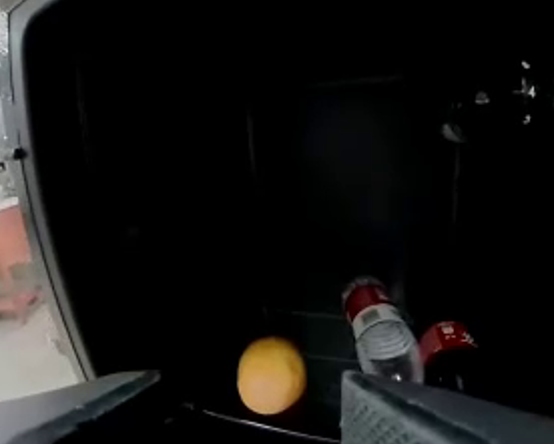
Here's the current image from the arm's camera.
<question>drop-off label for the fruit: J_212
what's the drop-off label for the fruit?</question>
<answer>The drop-off label is J_212.</answer>
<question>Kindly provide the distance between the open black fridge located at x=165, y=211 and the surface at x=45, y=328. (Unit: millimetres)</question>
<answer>Best guess: 2005 mm.</answer>
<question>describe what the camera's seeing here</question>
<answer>A dark, boxy interior holding a round orange fruit, a clear plastic bottle with a red and white label, and a dark item with a red label, with the gripper's jaws at the bottom edge.</answer>
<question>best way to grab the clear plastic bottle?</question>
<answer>Light grip around the body, don't crush it</answer>
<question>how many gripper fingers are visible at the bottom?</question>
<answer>There are two gripper fingers visible.</answer>
